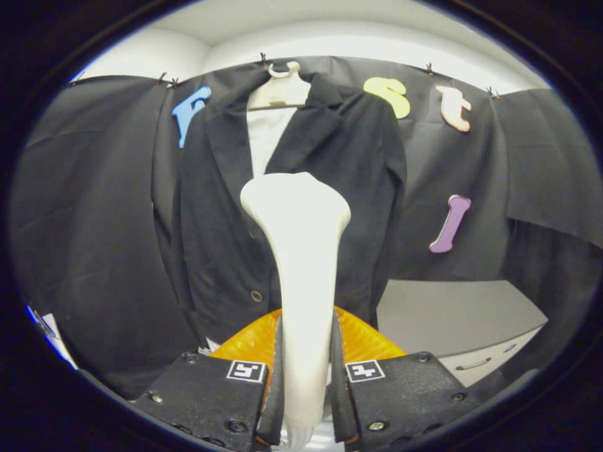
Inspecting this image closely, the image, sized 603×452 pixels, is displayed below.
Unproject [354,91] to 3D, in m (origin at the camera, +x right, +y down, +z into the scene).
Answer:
(0.089, -0.273, 0.269)

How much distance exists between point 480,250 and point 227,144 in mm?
1080

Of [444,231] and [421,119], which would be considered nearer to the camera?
[421,119]

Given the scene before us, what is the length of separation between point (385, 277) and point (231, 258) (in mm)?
275

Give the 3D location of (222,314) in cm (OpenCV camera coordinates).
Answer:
(-15.4, 19.2, 33.1)

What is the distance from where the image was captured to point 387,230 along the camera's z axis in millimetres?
302

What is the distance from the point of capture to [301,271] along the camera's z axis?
0.410 ft

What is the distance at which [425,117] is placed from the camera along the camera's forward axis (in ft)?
1.914

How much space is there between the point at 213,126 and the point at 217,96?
70.8 cm

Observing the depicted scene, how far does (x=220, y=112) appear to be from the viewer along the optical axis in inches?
11.23

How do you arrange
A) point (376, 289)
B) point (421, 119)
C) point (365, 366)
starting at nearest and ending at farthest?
point (365, 366)
point (376, 289)
point (421, 119)

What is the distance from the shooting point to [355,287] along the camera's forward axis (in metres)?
0.297

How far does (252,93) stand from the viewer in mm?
302

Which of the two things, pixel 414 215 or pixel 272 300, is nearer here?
pixel 272 300

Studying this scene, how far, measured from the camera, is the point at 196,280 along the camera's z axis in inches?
13.23

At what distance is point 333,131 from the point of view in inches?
10.60

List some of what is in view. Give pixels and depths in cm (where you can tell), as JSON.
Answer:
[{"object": "button", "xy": [257, 295], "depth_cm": 31.1}, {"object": "grey cabinet", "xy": [456, 319], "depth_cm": 29.3}, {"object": "pale hanger", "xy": [279, 91]}, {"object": "white shirt", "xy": [267, 142], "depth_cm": 29.2}, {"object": "jacket", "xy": [362, 167], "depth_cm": 27.3}, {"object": "steamer", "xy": [298, 263], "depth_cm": 12.7}]

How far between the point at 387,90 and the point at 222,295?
3.181ft
